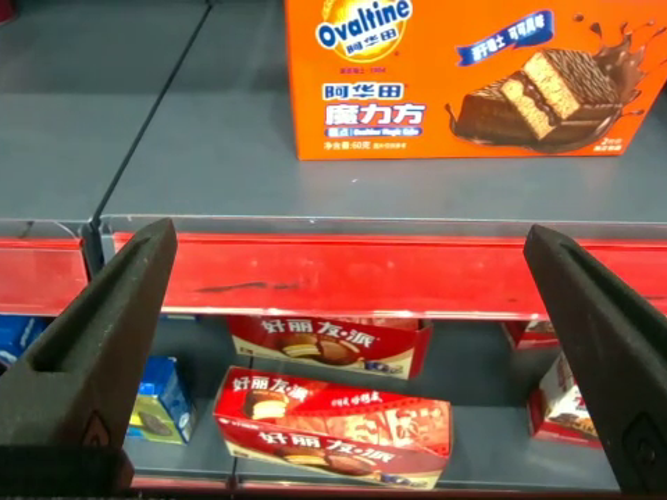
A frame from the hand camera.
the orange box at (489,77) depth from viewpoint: 0.214 metres.
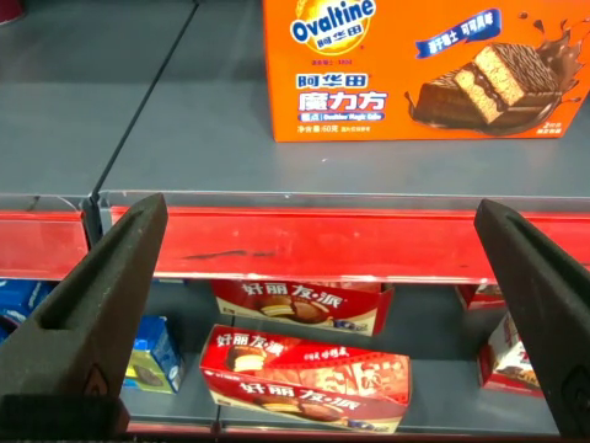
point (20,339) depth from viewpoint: 0.072 metres.
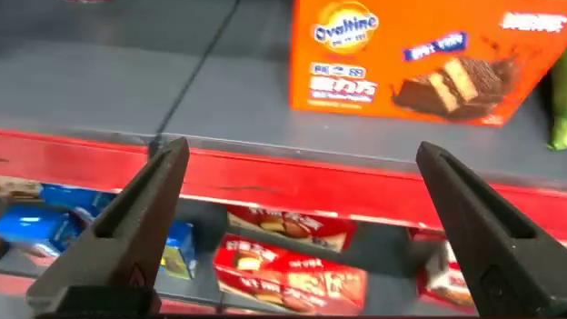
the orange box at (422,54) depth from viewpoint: 0.205 metres.
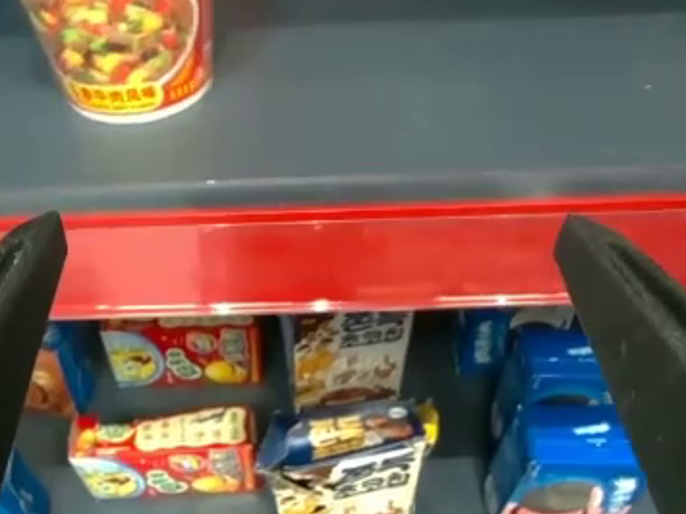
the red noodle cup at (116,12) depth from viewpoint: 0.208 metres.
